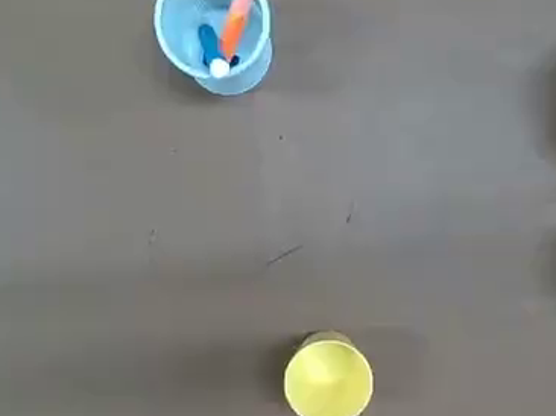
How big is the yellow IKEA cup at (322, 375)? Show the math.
Real span: about 8.0 cm
Edges: (296, 349), (360, 414)
Apparent span = sqrt((360 - 296)^2 + (414 - 349)^2) = 91 px
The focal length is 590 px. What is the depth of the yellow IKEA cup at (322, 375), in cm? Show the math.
Distance from the camera = focal length * real span / apparent span = 590 * 8.0 / 91 = 51.9 cm
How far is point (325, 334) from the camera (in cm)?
56.4
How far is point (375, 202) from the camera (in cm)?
56.9
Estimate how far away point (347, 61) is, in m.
0.554
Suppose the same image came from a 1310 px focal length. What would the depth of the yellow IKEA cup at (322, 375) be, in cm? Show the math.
Distance from the camera = focal length * real span / apparent span = 1310 * 8.0 / 91 = 115.2 cm
